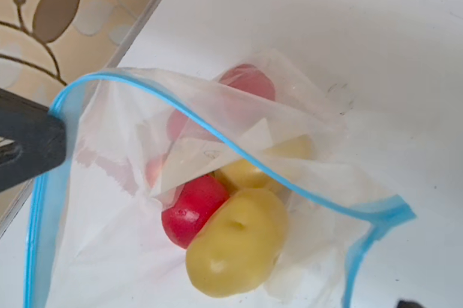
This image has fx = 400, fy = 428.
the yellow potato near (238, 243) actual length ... 3 in.
